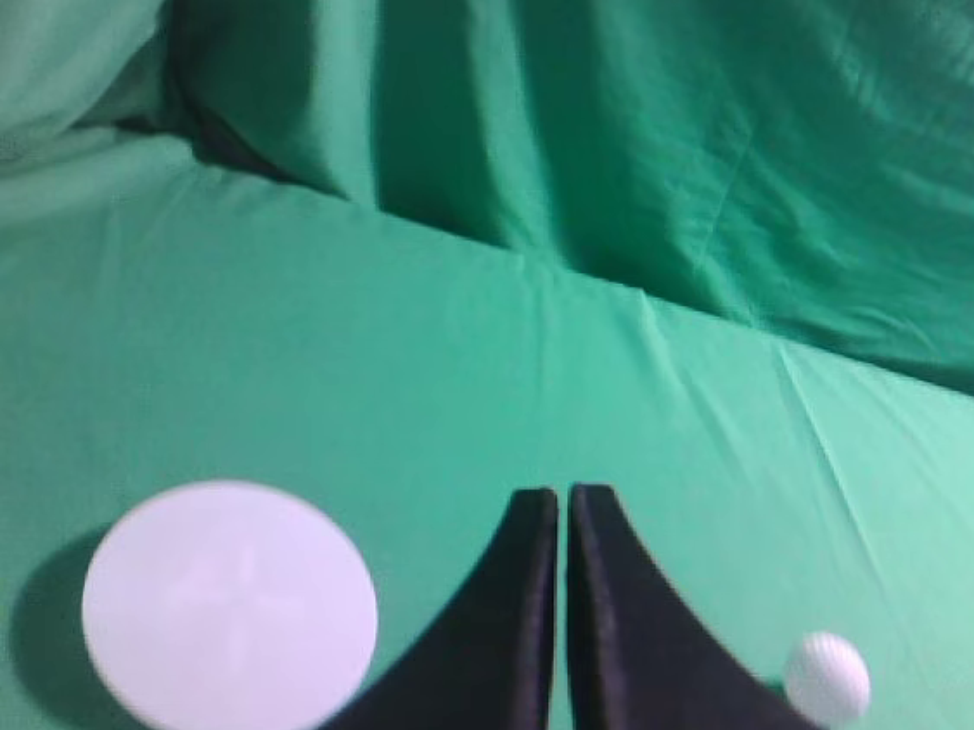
vertical gripper-frame offset to the white round plate at (229,606)?
=> Down by 163 mm
Is the white round plate at (229,606) sitting left or right of the fingertips?
=> Left
Project the fingertip-to-white round plate at (229,606) vector onto the approach axis: how long is it?
=> 189 mm
